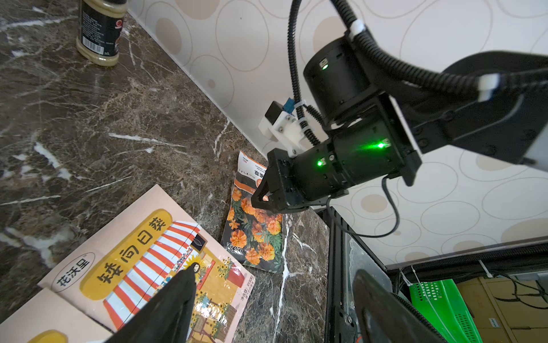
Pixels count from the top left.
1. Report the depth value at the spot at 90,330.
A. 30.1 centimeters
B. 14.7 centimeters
B.
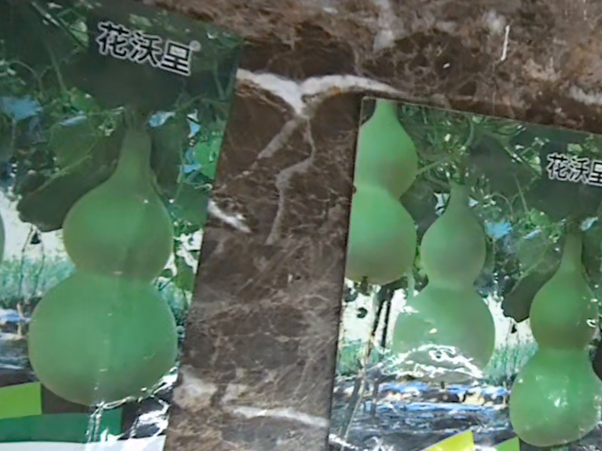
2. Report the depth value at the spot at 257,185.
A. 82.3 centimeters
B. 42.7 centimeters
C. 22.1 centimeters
C.
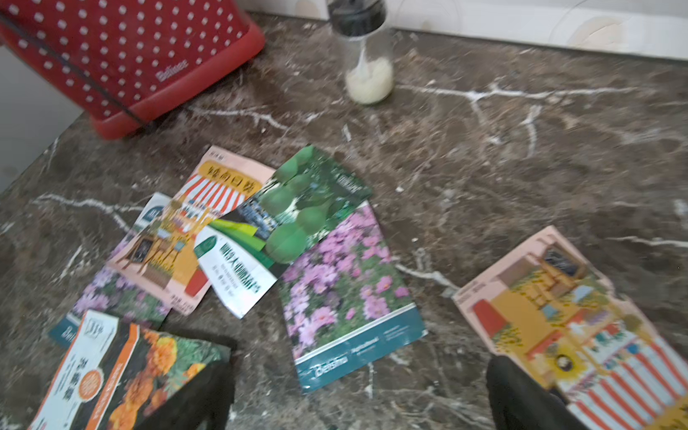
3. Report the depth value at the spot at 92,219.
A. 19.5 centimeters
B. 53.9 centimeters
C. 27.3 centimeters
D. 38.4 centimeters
D.
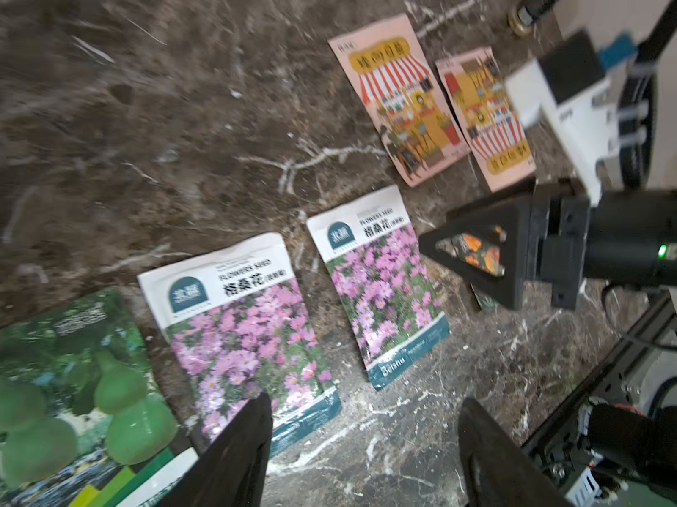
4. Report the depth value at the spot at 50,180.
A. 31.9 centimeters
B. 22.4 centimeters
B.
